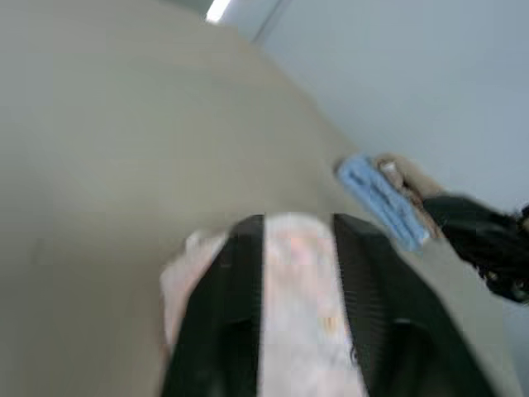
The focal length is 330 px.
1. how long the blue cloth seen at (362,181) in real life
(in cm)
roughly 16.4cm
